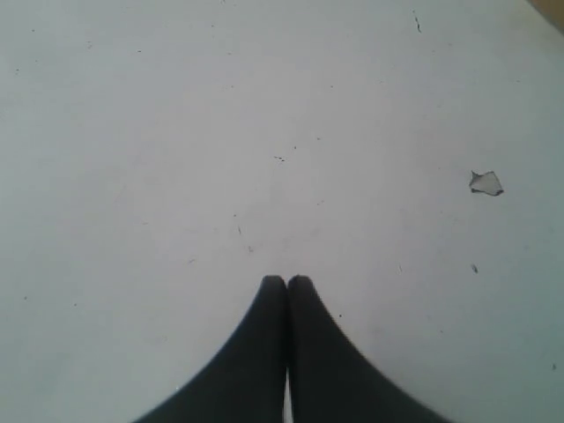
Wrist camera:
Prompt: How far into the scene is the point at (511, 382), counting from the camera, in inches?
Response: About 8.2 in.

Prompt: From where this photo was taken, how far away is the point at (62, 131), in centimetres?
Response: About 35.1 cm.

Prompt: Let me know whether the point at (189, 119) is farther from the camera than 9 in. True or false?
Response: True.

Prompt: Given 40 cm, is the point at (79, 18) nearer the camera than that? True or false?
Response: False.

